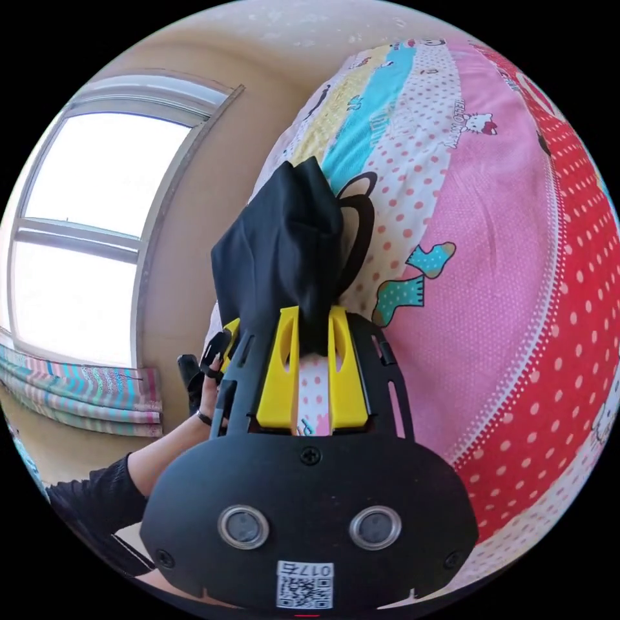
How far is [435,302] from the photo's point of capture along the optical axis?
0.089 metres

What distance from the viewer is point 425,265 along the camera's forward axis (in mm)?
95

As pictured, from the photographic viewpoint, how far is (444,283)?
8.5 cm
